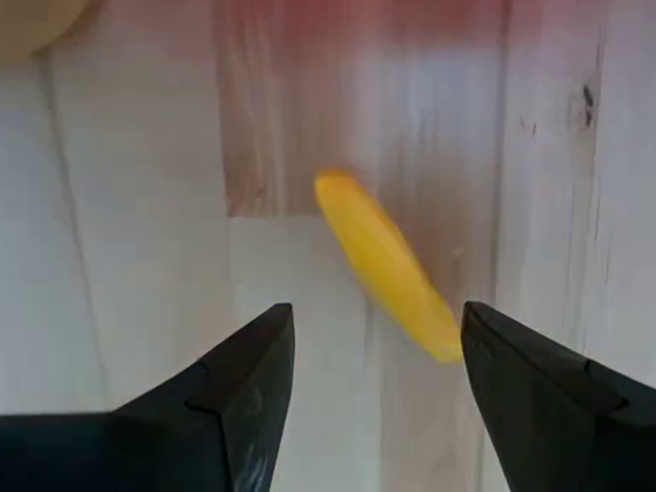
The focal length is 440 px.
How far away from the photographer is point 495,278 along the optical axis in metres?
0.134

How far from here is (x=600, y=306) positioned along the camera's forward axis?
13.6 centimetres

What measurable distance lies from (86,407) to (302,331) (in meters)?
0.077

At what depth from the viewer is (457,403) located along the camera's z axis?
145 millimetres

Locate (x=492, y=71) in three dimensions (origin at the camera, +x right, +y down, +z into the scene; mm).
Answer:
(45, -48, 121)

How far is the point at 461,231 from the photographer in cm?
13.1

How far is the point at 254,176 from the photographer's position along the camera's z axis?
12.9cm

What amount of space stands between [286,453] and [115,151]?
11.0 centimetres

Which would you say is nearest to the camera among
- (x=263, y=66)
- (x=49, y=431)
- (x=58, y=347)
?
(x=49, y=431)

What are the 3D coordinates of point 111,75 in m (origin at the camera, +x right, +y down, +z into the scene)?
(-0.059, -0.047, 0.122)

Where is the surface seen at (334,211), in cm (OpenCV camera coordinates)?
(0.2, -1.0, 12.3)

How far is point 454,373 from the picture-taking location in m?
0.142

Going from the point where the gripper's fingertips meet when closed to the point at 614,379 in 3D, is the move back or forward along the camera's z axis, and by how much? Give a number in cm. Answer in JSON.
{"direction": "back", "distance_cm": 4.2}

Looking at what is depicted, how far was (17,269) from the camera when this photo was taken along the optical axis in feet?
0.444

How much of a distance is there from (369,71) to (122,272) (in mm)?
93

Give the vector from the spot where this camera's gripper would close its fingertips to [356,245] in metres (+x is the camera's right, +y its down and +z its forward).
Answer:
(-0.005, -0.020, 0.015)

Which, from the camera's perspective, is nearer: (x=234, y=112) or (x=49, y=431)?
(x=49, y=431)

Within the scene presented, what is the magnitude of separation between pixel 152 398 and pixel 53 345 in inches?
3.98

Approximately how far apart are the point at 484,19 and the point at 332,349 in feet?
0.342

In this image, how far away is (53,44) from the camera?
0.121 meters

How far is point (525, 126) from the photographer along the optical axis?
12.4cm

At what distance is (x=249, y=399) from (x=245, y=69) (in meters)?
0.090

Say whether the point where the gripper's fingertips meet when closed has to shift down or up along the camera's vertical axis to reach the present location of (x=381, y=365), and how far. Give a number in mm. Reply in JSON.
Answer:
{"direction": "down", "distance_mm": 19}

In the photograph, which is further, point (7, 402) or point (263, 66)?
point (7, 402)

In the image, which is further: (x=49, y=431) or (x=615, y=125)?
(x=615, y=125)

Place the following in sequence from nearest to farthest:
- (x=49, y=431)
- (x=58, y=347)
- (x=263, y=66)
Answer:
(x=49, y=431)
(x=263, y=66)
(x=58, y=347)

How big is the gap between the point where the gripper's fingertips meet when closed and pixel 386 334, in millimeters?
32
